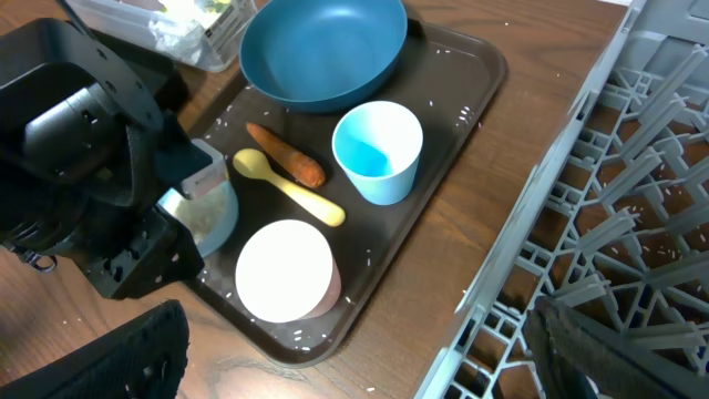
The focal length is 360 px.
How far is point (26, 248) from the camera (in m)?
0.221
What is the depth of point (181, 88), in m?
0.470
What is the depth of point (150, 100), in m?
0.234
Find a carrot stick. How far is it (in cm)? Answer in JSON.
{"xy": [296, 162], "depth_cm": 37.7}
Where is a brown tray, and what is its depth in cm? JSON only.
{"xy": [451, 70], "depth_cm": 42.0}
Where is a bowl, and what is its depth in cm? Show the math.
Position in the image: (321, 44)
Opposite edges: (240, 56), (398, 56)
Size in pixels = 398 - 240 = 158 px
Real size: about 18.8 cm
Depth = focal length * real size / size in pixels = 360 * 18.8 / 158 = 42.8 cm
